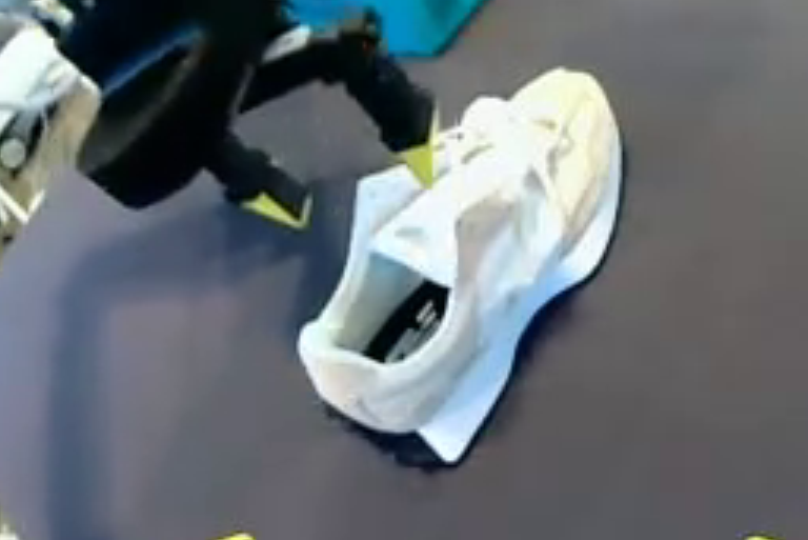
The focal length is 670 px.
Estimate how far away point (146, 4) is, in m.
0.197
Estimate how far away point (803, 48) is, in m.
0.460
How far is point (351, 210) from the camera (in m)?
0.546
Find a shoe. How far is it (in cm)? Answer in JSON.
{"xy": [452, 260], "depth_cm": 36.0}
